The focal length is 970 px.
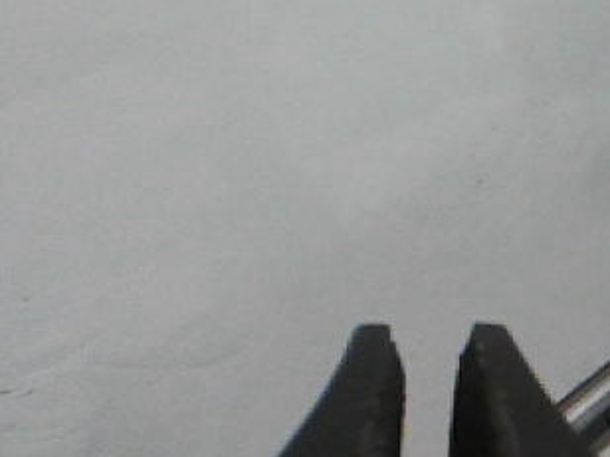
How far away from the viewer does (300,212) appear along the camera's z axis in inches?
12.28

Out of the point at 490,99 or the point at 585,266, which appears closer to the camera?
the point at 490,99

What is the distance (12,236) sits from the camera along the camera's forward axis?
10.58 inches

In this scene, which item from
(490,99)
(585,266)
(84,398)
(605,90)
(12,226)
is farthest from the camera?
(585,266)

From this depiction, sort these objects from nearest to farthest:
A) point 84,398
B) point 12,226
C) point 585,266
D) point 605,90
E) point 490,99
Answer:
point 12,226
point 84,398
point 490,99
point 605,90
point 585,266

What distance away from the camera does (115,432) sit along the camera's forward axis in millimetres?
306

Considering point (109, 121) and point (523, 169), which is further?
point (523, 169)

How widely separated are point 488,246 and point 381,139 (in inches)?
2.75

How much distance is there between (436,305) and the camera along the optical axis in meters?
0.36

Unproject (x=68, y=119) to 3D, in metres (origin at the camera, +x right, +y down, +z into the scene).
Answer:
(-0.061, -0.029, 0.265)

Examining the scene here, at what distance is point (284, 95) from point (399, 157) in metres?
0.05

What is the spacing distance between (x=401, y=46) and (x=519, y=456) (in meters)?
0.24

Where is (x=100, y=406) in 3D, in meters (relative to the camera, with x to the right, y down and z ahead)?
(-0.058, 0.050, 0.300)

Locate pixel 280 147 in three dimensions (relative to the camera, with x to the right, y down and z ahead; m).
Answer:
(-0.008, -0.025, 0.300)

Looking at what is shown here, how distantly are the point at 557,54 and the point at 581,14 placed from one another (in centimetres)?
1.7

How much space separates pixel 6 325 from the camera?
277 millimetres

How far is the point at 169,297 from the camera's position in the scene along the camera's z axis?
299mm

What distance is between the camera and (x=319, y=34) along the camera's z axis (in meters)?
0.29

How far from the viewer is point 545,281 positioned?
38.3 centimetres

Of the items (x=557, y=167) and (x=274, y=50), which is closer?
(x=274, y=50)

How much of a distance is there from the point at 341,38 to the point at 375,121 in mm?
32

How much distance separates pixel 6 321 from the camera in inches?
10.87

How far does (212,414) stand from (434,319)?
87 mm
